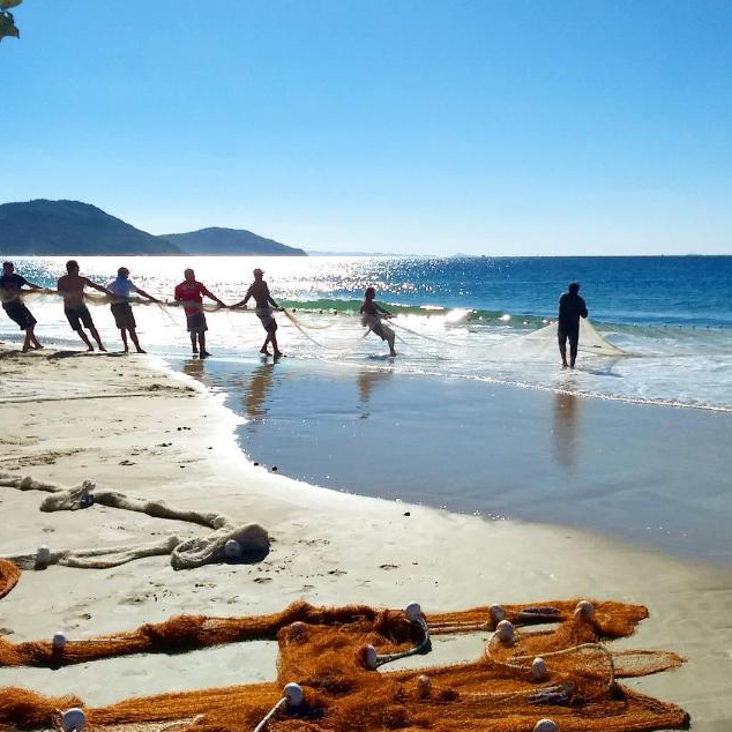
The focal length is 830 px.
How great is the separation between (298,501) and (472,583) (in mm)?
2029

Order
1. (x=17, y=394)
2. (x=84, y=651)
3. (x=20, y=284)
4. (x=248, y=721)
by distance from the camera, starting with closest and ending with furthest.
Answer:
(x=248, y=721)
(x=84, y=651)
(x=17, y=394)
(x=20, y=284)

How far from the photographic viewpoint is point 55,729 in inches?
129

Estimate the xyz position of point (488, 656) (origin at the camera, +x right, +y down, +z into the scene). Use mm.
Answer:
(603, 1429, 4020)

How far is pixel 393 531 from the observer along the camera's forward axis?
19.5 feet

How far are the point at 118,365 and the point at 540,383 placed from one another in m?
8.01

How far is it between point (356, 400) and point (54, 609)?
8.21 m

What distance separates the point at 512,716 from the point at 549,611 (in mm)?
1165

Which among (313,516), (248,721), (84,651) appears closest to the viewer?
(248,721)

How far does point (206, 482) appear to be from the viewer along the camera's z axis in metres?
7.15

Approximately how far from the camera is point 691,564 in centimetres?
544

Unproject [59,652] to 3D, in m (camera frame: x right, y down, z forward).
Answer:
(-1.48, 1.39, 3.87)

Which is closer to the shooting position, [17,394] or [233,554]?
[233,554]

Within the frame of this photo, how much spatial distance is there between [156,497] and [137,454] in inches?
64.4

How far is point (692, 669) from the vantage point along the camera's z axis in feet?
13.1

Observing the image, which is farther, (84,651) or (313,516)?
(313,516)

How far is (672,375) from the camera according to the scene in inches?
651

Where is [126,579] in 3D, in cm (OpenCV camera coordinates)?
(-146, 130, 492)

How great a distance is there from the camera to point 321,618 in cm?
429

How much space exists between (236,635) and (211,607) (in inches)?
16.6

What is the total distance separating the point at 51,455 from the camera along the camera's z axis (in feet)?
26.1

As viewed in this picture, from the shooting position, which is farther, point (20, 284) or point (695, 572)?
point (20, 284)

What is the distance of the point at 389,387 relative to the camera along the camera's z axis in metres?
14.1
